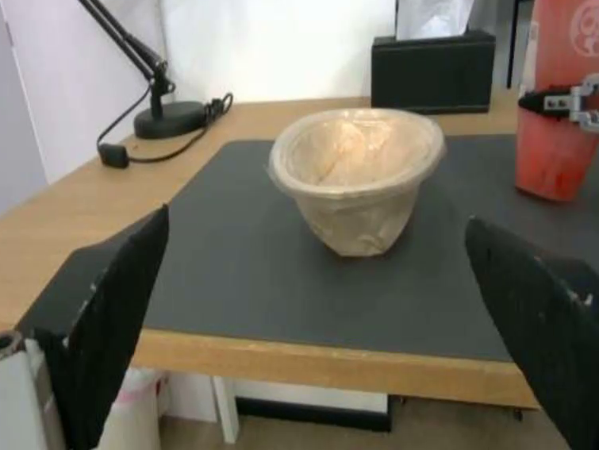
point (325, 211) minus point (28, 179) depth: -0.685 m
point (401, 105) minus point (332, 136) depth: 0.262 m
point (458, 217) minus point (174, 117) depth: -0.324 m
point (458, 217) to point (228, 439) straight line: 1.034 m
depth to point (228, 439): 1.200 m
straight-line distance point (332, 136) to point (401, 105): 0.311 m
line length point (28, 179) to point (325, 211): 1.001 m
